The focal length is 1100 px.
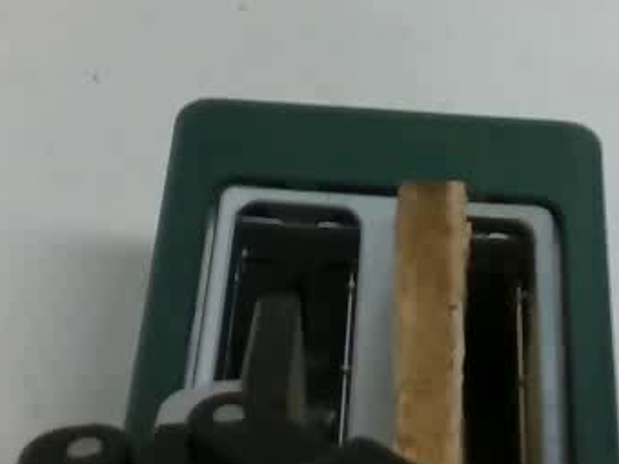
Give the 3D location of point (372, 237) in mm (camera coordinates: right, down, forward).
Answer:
(17, 2, 303)

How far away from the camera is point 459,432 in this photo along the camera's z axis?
243 mm

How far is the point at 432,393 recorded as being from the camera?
0.801ft

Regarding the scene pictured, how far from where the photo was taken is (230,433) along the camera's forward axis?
5.25 inches

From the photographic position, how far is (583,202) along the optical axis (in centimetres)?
30.6

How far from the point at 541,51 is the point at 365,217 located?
28.0cm

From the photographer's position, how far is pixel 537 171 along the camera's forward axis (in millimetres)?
308

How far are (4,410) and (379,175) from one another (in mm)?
229

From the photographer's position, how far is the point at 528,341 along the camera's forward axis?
0.992 ft

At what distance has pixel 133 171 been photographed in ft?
1.695

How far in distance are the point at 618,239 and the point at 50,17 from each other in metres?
0.299

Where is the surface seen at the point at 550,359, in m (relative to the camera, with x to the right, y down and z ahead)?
(0.063, 0.033, 0.288)

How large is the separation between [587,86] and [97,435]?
0.448 m

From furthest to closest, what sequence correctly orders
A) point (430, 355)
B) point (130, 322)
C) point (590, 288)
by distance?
point (130, 322)
point (590, 288)
point (430, 355)

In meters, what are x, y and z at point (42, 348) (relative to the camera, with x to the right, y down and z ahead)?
(-0.112, 0.049, 0.476)

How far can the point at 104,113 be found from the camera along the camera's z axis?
20.95 inches

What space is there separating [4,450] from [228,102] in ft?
0.682

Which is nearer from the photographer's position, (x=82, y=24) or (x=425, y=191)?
(x=425, y=191)

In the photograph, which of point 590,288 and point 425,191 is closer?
point 425,191

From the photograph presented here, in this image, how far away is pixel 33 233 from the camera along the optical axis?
1.644 feet

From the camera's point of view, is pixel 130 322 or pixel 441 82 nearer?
pixel 130 322

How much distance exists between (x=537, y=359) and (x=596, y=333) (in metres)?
0.018

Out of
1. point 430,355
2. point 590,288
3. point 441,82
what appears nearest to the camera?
point 430,355
